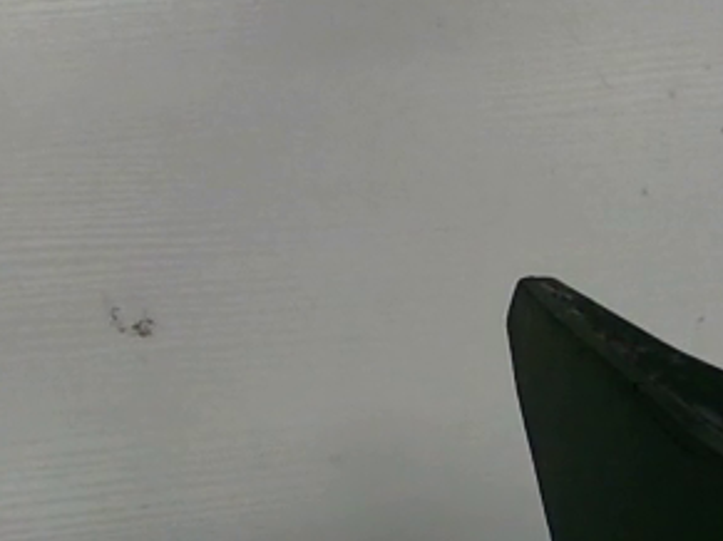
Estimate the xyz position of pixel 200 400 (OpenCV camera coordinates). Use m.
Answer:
(-0.060, 0.047, 0.358)

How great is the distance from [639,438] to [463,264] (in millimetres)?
266

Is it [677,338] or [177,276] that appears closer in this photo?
[177,276]

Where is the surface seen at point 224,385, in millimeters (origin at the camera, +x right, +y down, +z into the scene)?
(-51, 42, 359)

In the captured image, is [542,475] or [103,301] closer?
[542,475]

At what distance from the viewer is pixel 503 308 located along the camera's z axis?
0.37 m

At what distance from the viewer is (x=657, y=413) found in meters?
0.10

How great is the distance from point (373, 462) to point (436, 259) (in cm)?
7.9

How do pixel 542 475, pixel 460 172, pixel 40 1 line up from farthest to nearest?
pixel 460 172 > pixel 40 1 > pixel 542 475

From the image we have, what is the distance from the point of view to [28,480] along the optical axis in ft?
1.15

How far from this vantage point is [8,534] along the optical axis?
1.157 ft

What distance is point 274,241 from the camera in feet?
1.17

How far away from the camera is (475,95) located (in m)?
0.36

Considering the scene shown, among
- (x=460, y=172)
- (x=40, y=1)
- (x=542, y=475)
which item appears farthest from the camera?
(x=460, y=172)

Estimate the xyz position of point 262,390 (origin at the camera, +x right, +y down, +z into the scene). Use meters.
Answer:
(-0.037, 0.044, 0.362)

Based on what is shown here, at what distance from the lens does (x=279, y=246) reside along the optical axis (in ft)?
1.17

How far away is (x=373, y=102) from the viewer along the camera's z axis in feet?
1.17

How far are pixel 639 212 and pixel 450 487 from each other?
126 millimetres

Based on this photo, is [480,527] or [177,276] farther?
[480,527]

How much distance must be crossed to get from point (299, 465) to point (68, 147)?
0.14 m

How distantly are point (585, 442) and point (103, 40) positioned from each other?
0.27 metres

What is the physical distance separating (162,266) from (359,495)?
0.368 ft

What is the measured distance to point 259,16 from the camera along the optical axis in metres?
0.35
